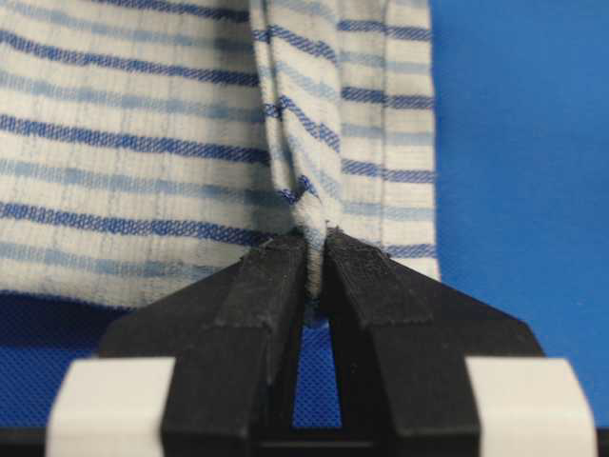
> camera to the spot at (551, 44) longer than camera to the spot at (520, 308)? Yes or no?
Yes.
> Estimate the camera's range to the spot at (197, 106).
The camera is 19.0cm from the spot at (197, 106).
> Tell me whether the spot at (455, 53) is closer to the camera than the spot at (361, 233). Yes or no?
No.
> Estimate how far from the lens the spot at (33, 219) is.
Somewhere near 17.0cm.
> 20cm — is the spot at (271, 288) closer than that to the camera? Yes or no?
Yes.
